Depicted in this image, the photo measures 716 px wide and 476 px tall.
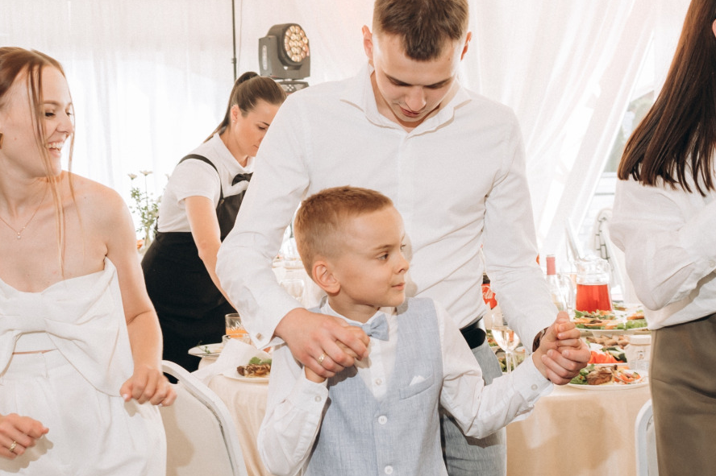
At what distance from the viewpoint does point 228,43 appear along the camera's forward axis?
885 cm

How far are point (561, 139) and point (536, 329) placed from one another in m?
5.60

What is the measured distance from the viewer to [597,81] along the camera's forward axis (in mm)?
7764

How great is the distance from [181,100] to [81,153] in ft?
3.09

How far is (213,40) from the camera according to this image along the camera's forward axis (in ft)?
28.8

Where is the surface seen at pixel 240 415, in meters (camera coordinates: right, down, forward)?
(-0.34, 0.52, 3.02)

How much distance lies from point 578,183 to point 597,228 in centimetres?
40

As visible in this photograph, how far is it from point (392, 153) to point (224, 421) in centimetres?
77

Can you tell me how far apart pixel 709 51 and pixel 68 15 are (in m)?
7.38

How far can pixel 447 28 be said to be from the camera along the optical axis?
172cm

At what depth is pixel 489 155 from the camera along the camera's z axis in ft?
6.41

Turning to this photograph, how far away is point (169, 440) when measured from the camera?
2.52m

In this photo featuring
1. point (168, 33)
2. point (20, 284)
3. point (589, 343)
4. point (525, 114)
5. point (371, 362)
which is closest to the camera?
point (371, 362)

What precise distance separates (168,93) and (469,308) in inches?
283

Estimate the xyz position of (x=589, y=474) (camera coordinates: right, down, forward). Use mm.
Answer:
(619, 635, 2729)

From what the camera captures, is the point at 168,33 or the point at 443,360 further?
the point at 168,33

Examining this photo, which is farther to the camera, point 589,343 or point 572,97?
point 572,97

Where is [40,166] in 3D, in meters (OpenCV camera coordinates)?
(-0.63, -0.14, 2.04)

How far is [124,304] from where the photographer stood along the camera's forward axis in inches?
86.5

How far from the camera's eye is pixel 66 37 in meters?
8.55

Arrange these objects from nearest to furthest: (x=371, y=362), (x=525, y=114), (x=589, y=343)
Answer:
(x=371, y=362) < (x=589, y=343) < (x=525, y=114)

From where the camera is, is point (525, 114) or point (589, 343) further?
point (525, 114)

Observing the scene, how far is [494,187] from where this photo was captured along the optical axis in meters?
2.00
